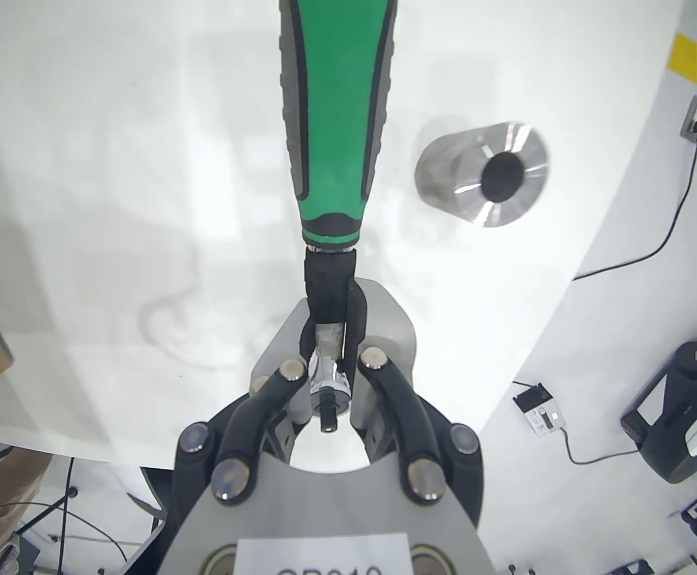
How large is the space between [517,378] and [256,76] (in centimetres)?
131.1

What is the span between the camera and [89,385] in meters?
0.205

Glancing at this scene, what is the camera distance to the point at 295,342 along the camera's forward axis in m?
0.094

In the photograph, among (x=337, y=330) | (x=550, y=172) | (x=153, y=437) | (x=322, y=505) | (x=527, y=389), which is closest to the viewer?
(x=322, y=505)

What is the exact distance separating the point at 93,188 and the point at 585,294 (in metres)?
1.315

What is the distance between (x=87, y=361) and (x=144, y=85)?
0.652 ft

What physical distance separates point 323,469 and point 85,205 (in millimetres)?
289

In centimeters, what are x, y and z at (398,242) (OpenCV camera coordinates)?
(3.5, -2.7, 16.4)

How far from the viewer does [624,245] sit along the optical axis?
862mm

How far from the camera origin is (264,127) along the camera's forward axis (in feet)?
0.435

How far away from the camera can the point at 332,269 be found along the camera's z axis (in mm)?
100

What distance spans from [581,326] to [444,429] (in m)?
1.298

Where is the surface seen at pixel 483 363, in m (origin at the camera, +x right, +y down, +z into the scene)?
(0.113, 0.062, 0.210)

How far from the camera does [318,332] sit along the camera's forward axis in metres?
0.110

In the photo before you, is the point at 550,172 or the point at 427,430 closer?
the point at 427,430

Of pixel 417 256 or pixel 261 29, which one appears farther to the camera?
pixel 417 256

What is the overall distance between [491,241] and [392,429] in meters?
0.142

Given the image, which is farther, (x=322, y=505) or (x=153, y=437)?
(x=153, y=437)

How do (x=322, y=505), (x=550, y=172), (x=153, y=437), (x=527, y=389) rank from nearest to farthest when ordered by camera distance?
1. (x=322, y=505)
2. (x=550, y=172)
3. (x=153, y=437)
4. (x=527, y=389)

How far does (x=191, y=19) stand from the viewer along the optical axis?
110 mm

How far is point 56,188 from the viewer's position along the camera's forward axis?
139mm

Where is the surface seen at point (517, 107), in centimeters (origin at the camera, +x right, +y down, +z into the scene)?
(9.3, -9.6, 13.2)

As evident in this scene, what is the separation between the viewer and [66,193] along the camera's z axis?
0.461 feet
